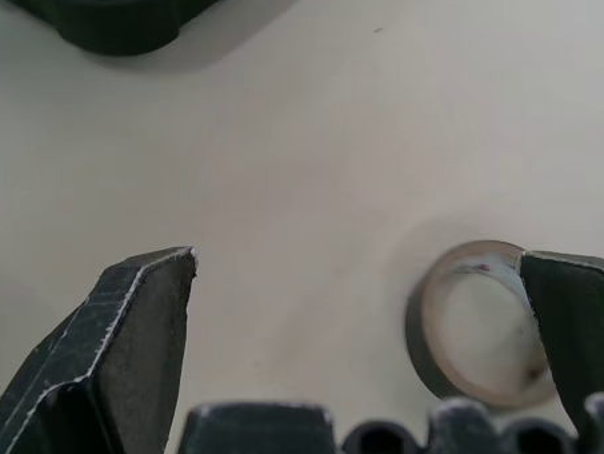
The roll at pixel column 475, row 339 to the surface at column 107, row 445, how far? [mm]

approximately 125 mm

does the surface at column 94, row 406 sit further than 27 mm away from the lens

yes

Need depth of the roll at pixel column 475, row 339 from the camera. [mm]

approximately 160 mm

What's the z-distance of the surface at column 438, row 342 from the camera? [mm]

approximately 158 mm

